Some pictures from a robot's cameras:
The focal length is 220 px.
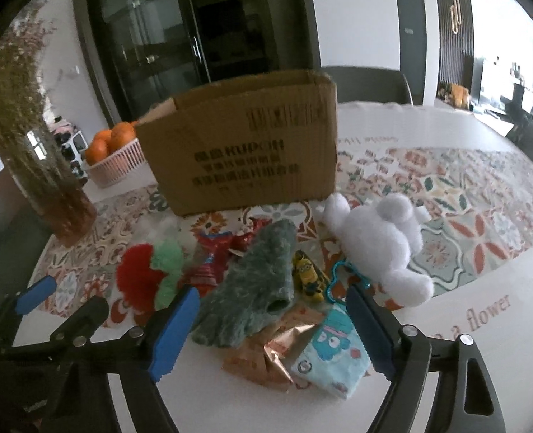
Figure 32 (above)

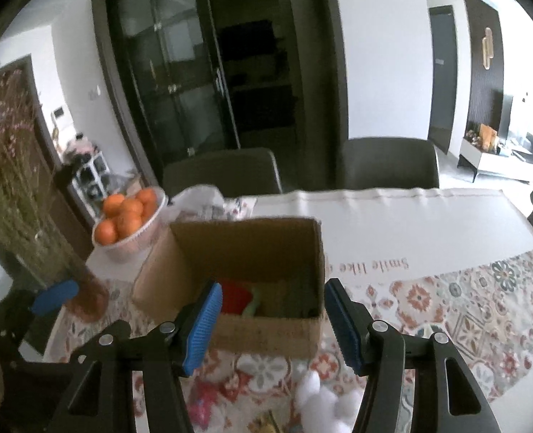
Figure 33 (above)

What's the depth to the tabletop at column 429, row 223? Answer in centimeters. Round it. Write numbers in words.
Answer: Forty-three centimetres.
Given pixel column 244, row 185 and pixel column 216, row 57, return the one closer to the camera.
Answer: Pixel column 244, row 185.
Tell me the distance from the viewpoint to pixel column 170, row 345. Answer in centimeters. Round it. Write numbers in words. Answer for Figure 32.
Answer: Seven centimetres.
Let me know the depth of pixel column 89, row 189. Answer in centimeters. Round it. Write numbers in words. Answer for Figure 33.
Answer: One hundred forty-one centimetres.
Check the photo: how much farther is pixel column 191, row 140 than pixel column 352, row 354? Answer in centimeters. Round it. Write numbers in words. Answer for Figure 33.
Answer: One hundred forty-two centimetres.
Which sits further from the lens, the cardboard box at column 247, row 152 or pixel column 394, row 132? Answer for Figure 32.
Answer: Pixel column 394, row 132.
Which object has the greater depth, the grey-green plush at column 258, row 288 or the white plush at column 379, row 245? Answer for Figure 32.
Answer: The white plush.
